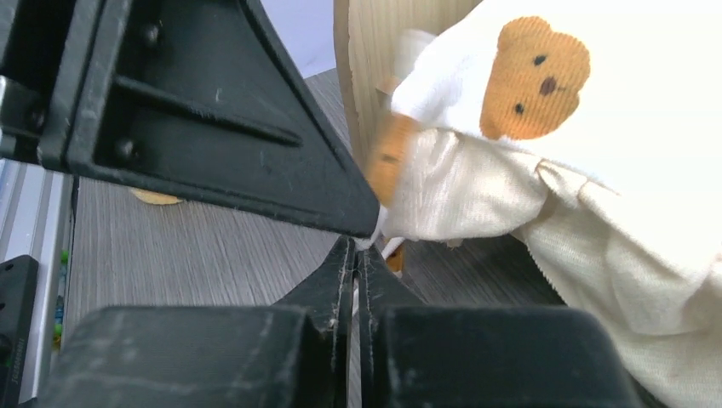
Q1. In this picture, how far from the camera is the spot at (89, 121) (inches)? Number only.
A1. 3.0

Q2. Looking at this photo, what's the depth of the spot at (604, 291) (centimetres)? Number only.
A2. 11.9

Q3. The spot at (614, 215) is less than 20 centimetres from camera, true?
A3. Yep

